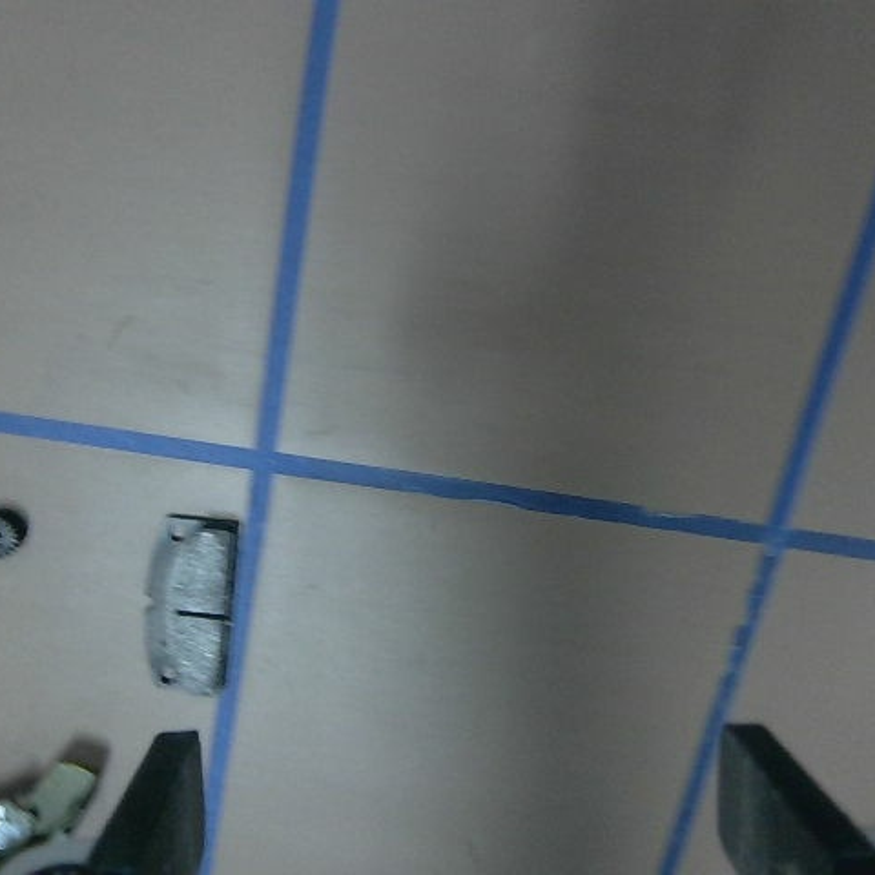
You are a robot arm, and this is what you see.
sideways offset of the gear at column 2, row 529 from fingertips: 19 cm left
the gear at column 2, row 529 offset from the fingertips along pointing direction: 24 cm
